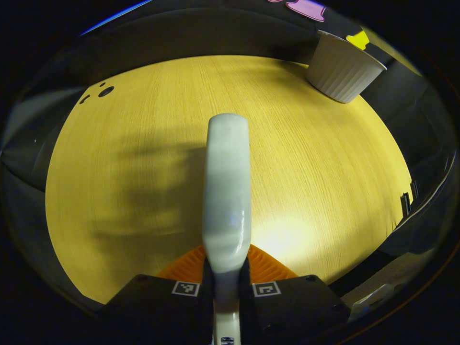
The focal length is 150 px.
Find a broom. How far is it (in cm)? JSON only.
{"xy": [227, 191], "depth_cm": 10.4}
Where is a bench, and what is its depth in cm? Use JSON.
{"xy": [325, 158], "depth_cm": 21.6}
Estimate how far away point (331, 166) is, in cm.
21.2
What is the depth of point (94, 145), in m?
0.20
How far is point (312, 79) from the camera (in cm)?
28.0
